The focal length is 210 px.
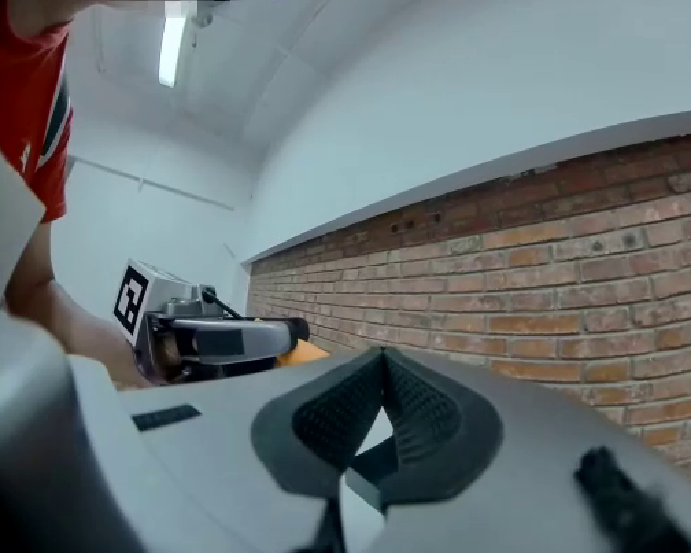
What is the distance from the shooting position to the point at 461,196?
1.909 ft

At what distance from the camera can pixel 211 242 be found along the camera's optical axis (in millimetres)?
2471

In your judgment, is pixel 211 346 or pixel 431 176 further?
pixel 431 176

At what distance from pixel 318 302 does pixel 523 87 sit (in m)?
1.289

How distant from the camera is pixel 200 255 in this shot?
2.392 m

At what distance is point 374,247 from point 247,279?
7.313 feet

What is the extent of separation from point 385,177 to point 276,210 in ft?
4.068

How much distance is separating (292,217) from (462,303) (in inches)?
44.71

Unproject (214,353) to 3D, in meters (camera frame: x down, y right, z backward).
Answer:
(0.060, -0.101, -0.149)

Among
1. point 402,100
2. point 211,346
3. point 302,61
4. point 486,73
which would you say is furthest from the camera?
point 302,61

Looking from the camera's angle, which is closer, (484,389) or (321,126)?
(484,389)

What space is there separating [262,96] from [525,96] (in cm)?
265.8

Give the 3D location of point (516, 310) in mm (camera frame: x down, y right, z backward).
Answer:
(104, 435, -431)

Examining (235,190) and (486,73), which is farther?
(235,190)

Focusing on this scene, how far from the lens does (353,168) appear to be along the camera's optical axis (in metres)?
0.862

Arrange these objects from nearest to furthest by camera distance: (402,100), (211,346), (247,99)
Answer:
(211,346) < (402,100) < (247,99)

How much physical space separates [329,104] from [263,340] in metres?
1.731

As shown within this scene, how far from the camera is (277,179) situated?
1.853 m

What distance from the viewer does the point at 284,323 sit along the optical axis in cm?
16.4

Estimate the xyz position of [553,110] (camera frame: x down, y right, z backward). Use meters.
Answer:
(-0.388, 0.486, -0.245)

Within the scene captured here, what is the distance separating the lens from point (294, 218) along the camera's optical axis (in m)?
1.310

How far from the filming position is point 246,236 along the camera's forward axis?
8.149 ft

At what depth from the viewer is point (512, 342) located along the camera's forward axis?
43.1 cm
